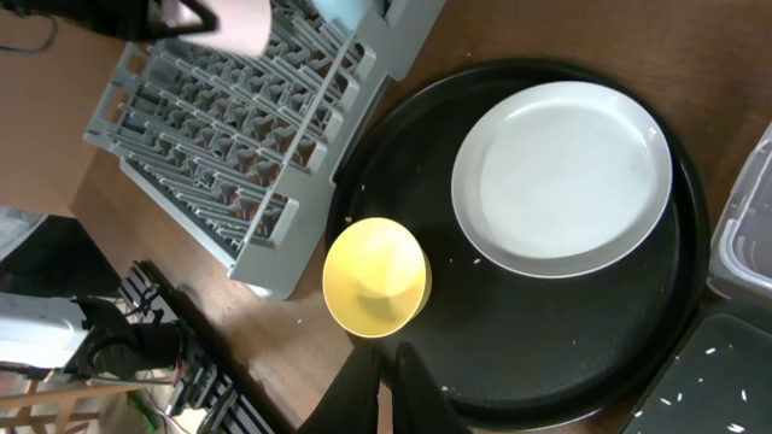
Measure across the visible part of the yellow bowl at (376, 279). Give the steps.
Real size ≈ 11.5 cm
Opposite edges: (341, 234), (407, 322)
Size in pixels = √((407 − 341)² + (322 − 234)²) = 110 px
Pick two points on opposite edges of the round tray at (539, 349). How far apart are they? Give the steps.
Real size ≈ 35.0 cm
Opposite edges: (448, 77), (606, 405)
Size in pixels = √((606 − 448)² + (405 − 77)²) = 364 px
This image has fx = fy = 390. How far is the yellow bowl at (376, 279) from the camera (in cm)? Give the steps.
Depth = focal length × real size / size in pixels = 390 × 11.5 / 110 = 40.8 cm
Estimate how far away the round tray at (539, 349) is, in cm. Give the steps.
Depth = focal length × real size / size in pixels = 390 × 35.0 / 364 = 37.5 cm
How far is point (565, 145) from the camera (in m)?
0.377
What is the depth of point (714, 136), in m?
0.325
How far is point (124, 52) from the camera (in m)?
0.655
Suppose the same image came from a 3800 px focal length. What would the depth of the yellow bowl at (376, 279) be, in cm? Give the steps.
Depth = focal length × real size / size in pixels = 3800 × 11.5 / 110 = 397.3 cm
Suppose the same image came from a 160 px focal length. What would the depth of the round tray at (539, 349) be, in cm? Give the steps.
Depth = focal length × real size / size in pixels = 160 × 35.0 / 364 = 15.4 cm
